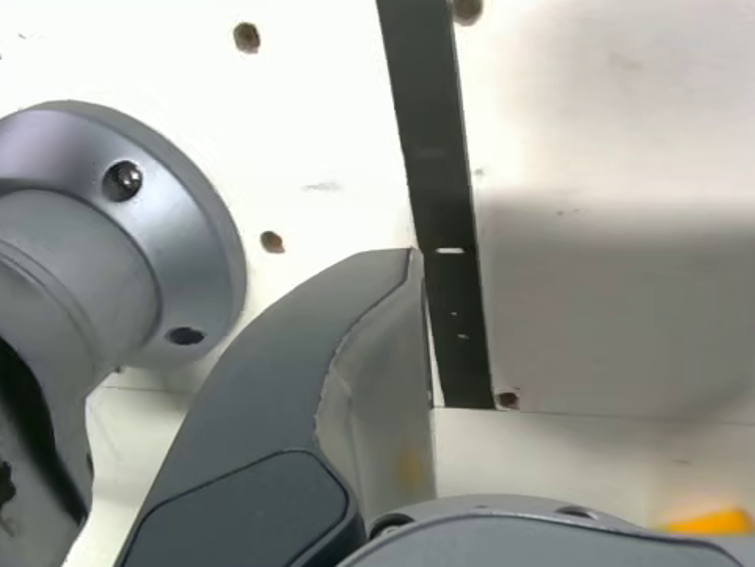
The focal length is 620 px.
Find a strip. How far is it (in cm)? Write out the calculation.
Position in the image: (440, 193)
Edge pixels: (410, 193), (471, 187)
Span in pixels = √((471 − 410)² + (193 − 187)²) = 61 px
Real span ≈ 1.9 cm
Depth = focal length × real span / span in pixels = 620 × 1.9 / 61 = 19.3 cm
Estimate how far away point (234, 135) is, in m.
0.194
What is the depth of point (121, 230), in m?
0.195
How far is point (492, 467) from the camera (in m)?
0.253
